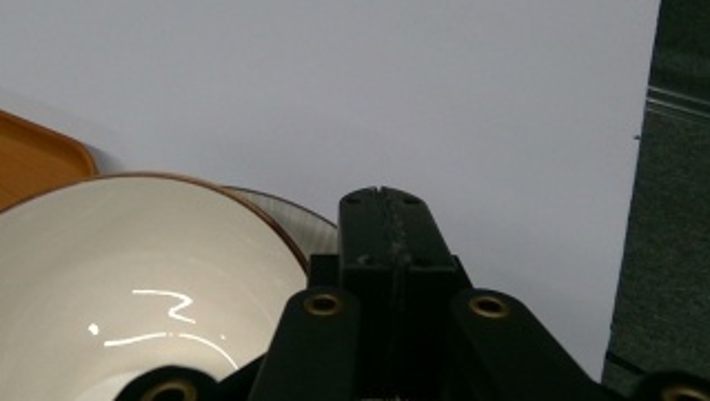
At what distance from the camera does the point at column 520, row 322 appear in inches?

Around 2.7 in.

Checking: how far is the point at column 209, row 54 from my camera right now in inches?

Around 10.3 in.

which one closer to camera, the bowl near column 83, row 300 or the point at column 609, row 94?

The bowl near column 83, row 300.

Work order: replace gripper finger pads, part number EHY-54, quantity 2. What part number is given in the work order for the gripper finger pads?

The part number is EHY-54.

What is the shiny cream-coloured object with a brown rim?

It is a bowl.

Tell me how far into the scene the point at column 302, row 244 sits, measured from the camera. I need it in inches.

Around 6.7 in.

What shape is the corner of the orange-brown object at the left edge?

Its corner is rounded.

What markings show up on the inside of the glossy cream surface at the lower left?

There are bright white squiggly reflections of light on it.

